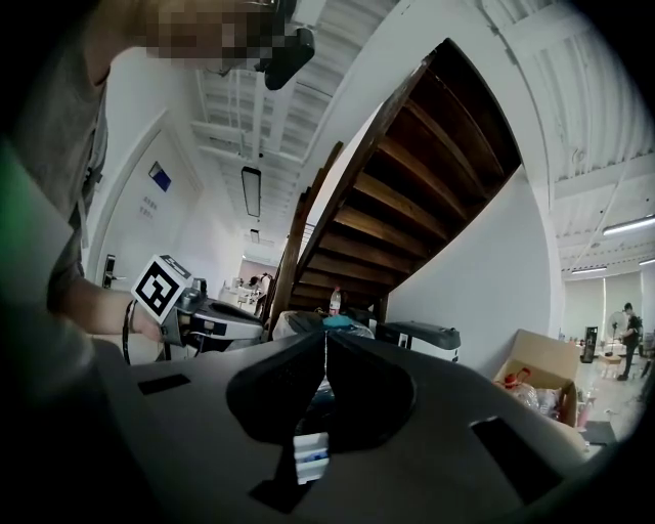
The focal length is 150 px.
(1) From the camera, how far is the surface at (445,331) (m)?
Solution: ~0.950 m
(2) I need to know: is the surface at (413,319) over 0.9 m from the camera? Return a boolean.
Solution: true
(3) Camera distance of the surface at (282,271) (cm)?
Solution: ~159.1 cm
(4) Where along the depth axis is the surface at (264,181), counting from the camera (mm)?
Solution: ~2020 mm
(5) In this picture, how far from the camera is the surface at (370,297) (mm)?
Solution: ~2085 mm
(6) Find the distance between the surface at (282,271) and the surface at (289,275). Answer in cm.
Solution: ~8.0 cm
